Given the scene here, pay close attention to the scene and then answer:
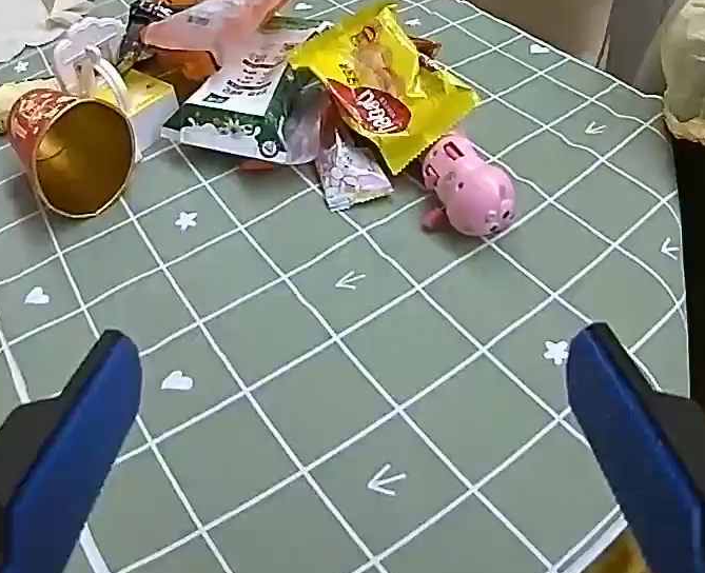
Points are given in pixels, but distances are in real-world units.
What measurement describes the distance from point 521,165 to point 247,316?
0.189 meters

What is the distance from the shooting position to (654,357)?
29.0cm

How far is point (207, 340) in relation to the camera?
31.5cm

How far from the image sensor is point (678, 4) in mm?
462

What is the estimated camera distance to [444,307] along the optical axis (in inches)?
12.60

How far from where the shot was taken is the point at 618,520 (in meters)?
0.242

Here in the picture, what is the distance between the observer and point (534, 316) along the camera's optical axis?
1.021 feet

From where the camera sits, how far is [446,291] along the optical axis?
1.070 ft

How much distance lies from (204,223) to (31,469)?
30.3 centimetres

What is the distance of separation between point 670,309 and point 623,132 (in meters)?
0.142

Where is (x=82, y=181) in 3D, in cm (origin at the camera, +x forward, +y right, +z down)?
(38.2, -17.2, -6.2)

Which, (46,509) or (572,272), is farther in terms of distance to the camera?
(572,272)

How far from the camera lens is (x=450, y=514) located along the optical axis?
0.252 meters

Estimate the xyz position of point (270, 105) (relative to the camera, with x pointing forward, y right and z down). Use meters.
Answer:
(0.385, -0.051, -0.111)

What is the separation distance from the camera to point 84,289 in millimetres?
341

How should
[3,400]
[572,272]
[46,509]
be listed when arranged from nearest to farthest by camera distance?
1. [46,509]
2. [3,400]
3. [572,272]

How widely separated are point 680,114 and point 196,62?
0.318 meters

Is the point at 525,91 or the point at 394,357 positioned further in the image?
the point at 525,91

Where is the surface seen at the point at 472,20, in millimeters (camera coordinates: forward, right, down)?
(504, 102, -221)

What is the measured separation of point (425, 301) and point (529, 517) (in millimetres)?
122

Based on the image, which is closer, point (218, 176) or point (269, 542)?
point (269, 542)

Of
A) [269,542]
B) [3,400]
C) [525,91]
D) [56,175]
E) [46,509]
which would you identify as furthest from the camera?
[525,91]

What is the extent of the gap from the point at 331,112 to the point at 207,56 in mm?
95
